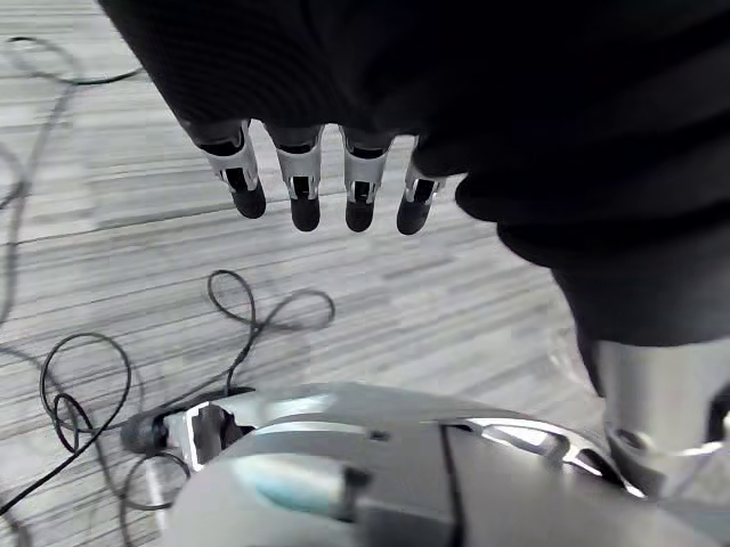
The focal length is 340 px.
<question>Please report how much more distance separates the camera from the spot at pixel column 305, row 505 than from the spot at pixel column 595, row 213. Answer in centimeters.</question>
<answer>Approximately 6.0 cm.</answer>
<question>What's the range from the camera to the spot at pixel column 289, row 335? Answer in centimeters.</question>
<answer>Approximately 59.7 cm.</answer>
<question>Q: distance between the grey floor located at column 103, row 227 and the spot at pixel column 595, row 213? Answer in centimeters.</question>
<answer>Approximately 66.8 cm.</answer>
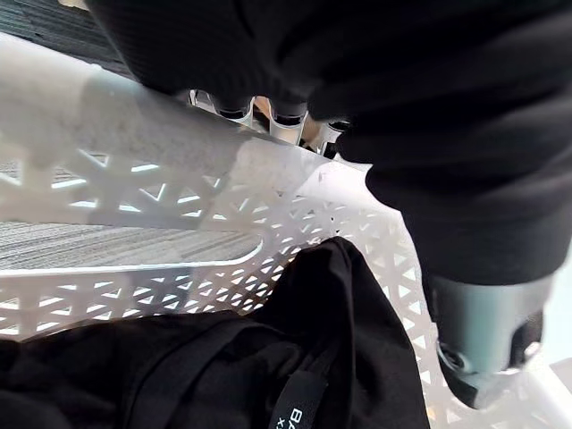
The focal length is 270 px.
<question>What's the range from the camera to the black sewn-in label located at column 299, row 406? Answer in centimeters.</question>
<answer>Approximately 13.4 cm.</answer>
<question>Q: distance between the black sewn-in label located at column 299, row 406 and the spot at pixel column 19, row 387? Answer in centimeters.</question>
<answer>Approximately 12.3 cm.</answer>
